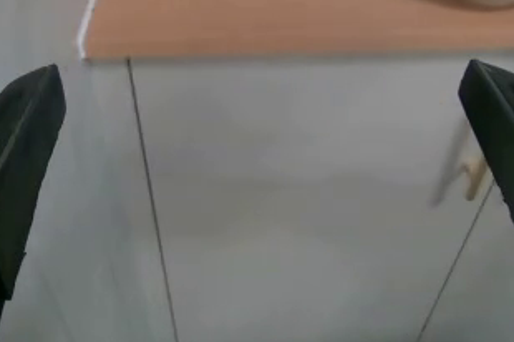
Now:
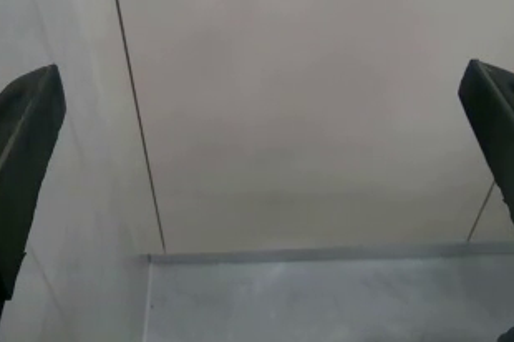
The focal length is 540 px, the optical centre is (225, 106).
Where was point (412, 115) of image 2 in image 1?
[365, 281]
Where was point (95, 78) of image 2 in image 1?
[139, 271]
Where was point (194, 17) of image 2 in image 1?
[211, 239]
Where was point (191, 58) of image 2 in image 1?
[207, 258]
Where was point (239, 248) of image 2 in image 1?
out of view
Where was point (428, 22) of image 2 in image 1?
[373, 236]
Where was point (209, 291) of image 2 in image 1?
out of view
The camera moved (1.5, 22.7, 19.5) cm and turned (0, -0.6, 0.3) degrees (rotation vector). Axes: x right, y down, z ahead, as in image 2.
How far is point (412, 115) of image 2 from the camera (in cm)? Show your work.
Match in image 1: (365, 281)
Lens distortion: small
Corrected for the turn = (365, 281) rotated by (0, 0.6, -0.3) degrees = (372, 281)
Parallax in y = 281 - 115 = 166 px
Pixels from centre = 281 - 106 = 175 px
Depth = (focal length * move down - pixels from centre * move ahead) / parallax = (540 * 22.7 - 175 * 19.5) / 166 = (12258 - 3412.5) / 166 = 8845.5 / 166 = 53.3 cm
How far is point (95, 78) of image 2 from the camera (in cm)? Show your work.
Match in image 1: (139, 271)
Lens distortion: small
Corrected for the turn = (139, 271) rotated by (0, 0.6, -0.3) degrees = (146, 271)
Parallax in y = 271 - 78 = 193 px
Pixels from centre = 271 - 106 = 165 px
Depth = (focal length * move down - pixels from centre * move ahead) / parallax = (540 * 22.7 - 165 * 19.5) / 193 = (12258 - 3217.5) / 193 = 9040.5 / 193 = 46.8 cm
